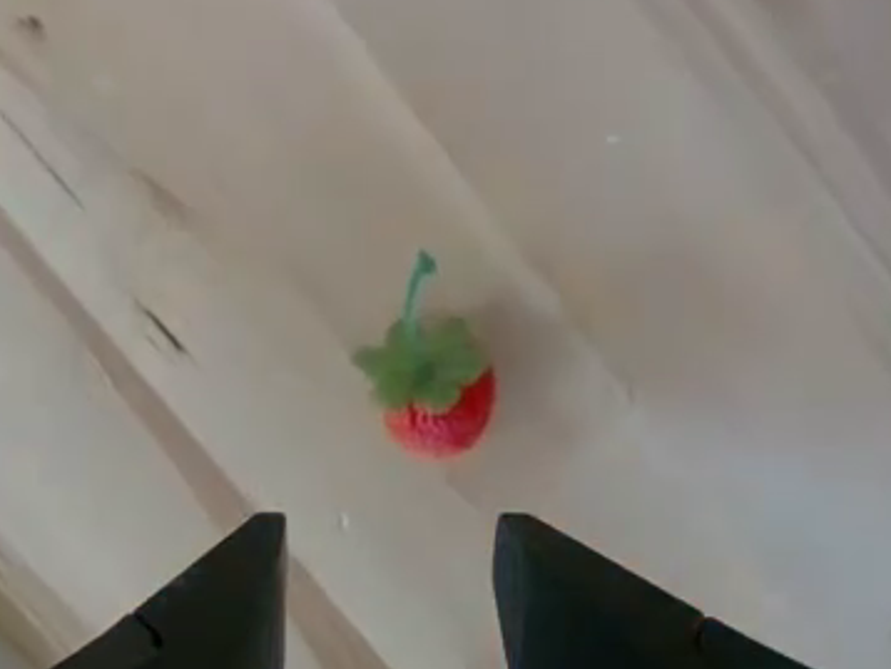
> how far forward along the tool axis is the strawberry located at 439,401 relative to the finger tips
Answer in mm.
roughly 68 mm
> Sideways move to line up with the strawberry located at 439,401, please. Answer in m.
0.013 m right
